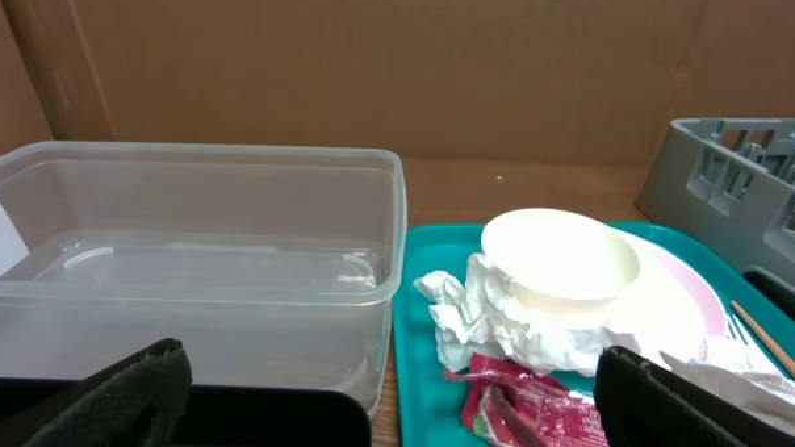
1. In the wrist cam view, is the red snack wrapper @ (522, 413) up or down from where the gripper points, and by how much? Round it. Spell it out.
Fourteen centimetres down.
2. The wooden stick @ (779, 354) closer than 10 centimetres to the fingertips?
No.
3. how far forward along the approach axis is the red snack wrapper @ (522, 413) relative to the finger tips
Round it. Spell it out.
Ten centimetres.
4. Relative to the hand, does the red snack wrapper @ (522, 413) fall on the left or right?
Right.
